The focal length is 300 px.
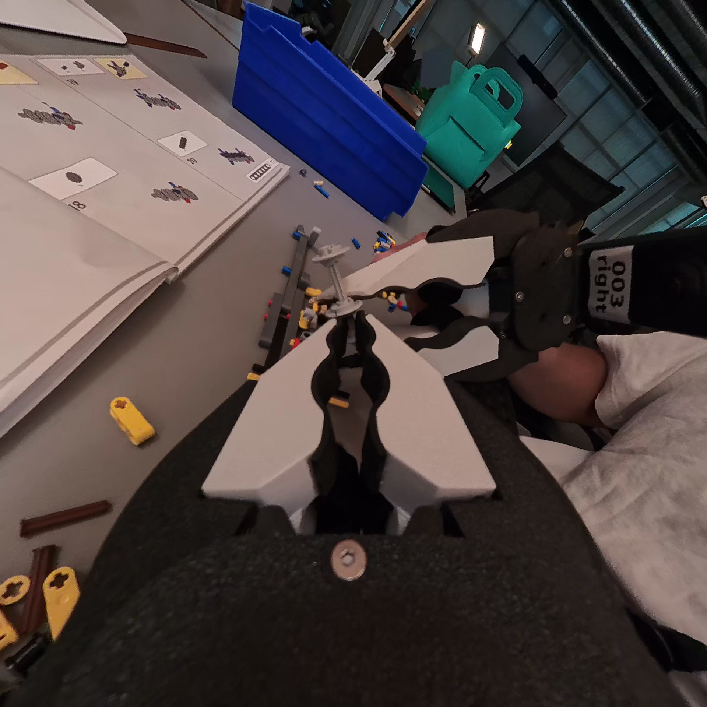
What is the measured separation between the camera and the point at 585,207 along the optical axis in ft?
3.30

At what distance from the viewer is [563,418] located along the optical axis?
0.37 metres

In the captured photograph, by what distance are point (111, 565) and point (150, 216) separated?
23.6 centimetres

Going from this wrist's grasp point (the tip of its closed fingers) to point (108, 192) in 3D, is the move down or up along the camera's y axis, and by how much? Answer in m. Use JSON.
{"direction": "up", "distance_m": 0.096}

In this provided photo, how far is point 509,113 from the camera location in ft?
3.42

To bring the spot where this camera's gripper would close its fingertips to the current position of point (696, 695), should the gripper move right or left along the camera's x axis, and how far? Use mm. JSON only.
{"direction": "right", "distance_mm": 203}

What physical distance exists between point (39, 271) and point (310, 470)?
0.17m

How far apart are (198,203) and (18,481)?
225 millimetres

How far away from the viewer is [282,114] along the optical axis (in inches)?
15.91

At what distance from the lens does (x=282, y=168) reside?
1.229ft

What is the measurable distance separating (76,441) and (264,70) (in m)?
0.46

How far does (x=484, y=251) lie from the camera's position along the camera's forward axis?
6.39 inches

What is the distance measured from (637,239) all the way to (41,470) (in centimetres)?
28.3

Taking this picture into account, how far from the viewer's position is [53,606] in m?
0.10

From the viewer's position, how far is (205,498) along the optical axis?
2.48 inches

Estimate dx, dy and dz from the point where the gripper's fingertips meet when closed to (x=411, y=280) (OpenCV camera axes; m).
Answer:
(0.030, -0.023, 0.000)

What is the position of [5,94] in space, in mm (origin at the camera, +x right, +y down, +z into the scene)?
(-236, -175, 201)

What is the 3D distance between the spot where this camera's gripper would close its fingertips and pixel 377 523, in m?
0.12

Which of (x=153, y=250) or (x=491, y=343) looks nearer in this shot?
(x=491, y=343)

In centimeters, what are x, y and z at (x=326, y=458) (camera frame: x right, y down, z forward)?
(-0.7, 2.6, 7.2)

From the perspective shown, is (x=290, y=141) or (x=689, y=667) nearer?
(x=689, y=667)

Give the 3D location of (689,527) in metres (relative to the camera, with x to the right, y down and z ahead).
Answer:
(0.242, 0.125, 0.214)

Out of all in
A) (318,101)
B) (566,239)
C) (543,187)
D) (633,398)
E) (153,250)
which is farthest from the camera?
(543,187)

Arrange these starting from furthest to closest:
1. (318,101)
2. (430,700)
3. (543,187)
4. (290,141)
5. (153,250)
(543,187)
(290,141)
(318,101)
(153,250)
(430,700)

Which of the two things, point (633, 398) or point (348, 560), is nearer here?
point (348, 560)

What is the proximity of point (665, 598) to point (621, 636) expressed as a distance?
0.856 ft

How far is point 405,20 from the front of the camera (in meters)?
1.10
